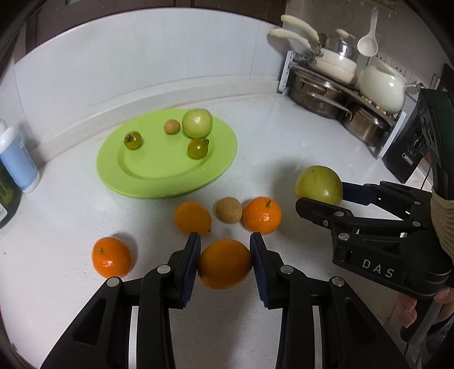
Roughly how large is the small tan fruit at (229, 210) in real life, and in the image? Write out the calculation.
Real size: about 2.7 cm
Edge pixels: (215, 210), (242, 210)
Size in pixels = 242 - 215 = 27 px
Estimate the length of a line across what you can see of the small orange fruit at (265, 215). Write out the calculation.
Real size: about 3.9 cm
Edge pixels: (243, 210), (280, 219)
Size in pixels = sqrt((280 - 243)^2 + (219 - 210)^2) = 38 px
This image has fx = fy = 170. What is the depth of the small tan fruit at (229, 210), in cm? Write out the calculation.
Distance = focal length * real size / size in pixels = 170 * 2.7 / 27 = 17.0 cm
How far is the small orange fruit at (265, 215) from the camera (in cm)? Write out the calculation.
Distance = focal length * real size / size in pixels = 170 * 3.9 / 38 = 17.4 cm
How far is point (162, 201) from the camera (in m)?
0.20
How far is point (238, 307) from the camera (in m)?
0.14
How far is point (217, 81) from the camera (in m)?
0.39
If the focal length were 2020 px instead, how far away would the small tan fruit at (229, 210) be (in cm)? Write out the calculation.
Distance = focal length * real size / size in pixels = 2020 * 2.7 / 27 = 202.0 cm
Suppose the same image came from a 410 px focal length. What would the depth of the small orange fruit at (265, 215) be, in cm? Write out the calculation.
Distance = focal length * real size / size in pixels = 410 * 3.9 / 38 = 42.1 cm
